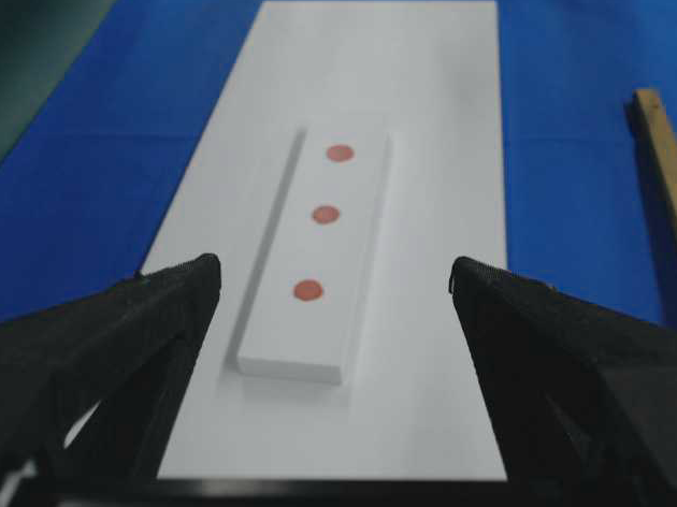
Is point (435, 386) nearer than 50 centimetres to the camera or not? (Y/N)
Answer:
Y
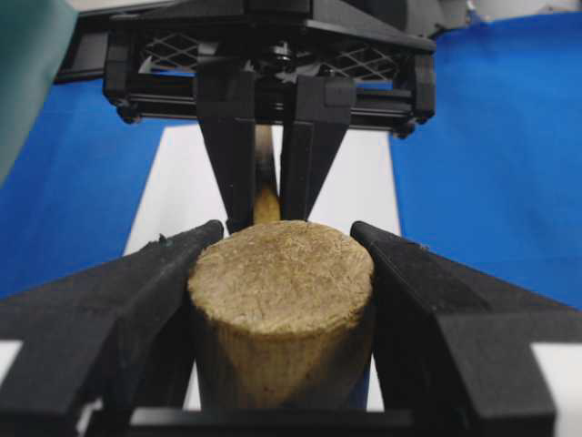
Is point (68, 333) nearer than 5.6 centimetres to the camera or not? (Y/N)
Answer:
N
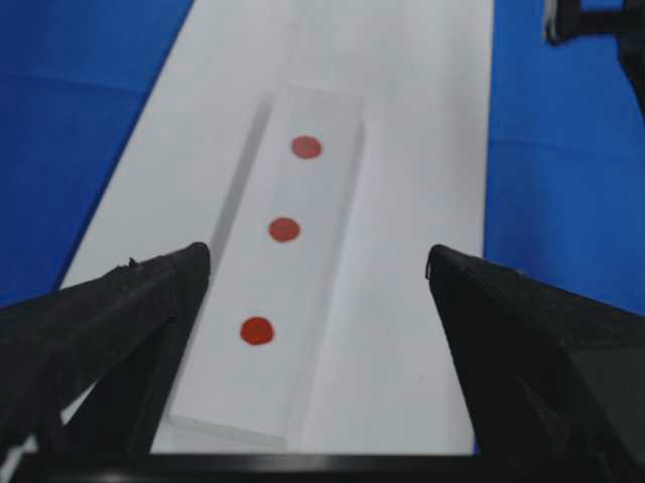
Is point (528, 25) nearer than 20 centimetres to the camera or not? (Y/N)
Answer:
N
